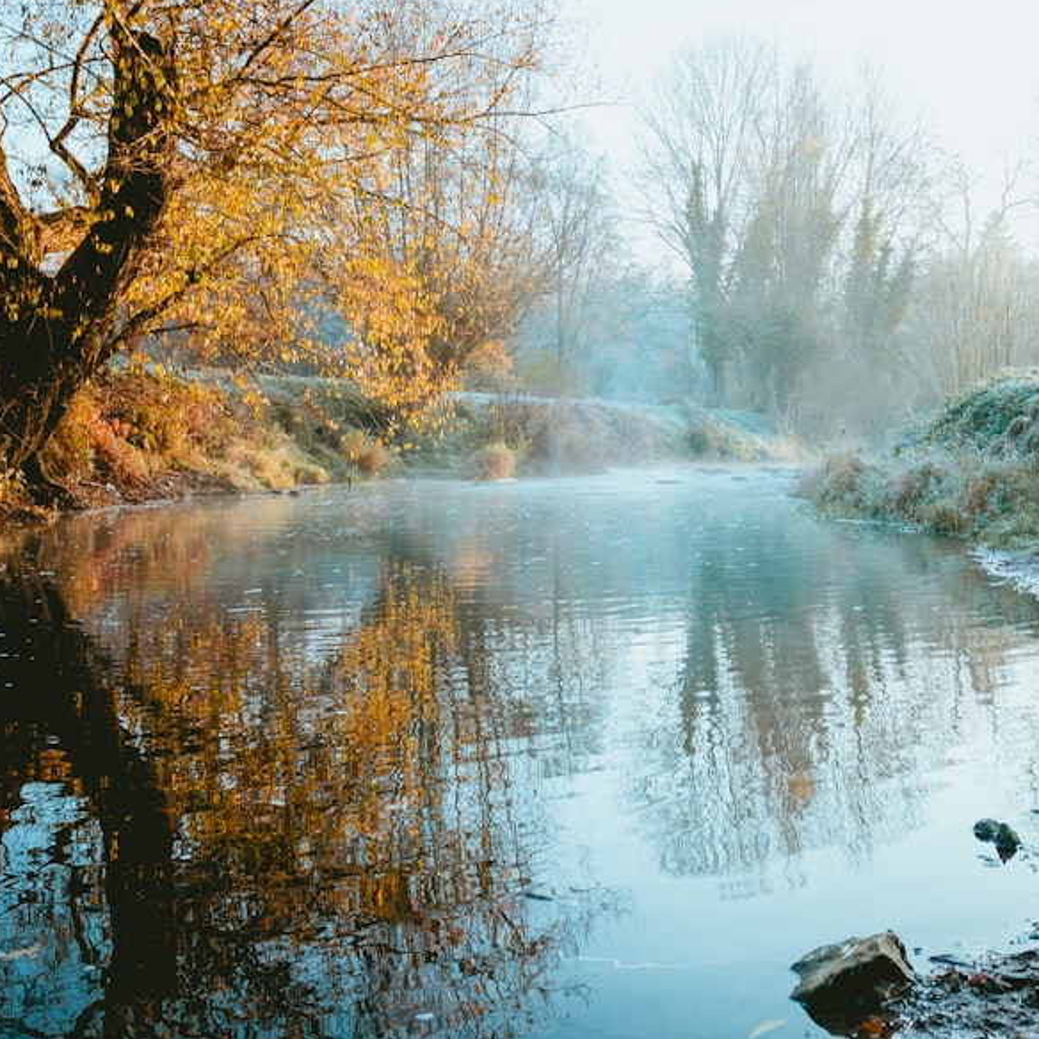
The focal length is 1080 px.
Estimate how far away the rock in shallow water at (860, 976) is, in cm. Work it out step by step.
Edge pixels: (795, 983), (914, 982)
True size ≈ 28.2 cm
Size in pixels = √((914 − 795)² + (983 − 982)²) = 119 px
Depth = focal length × true size / size in pixels = 1080 × 28.2 / 119 = 255.9 cm
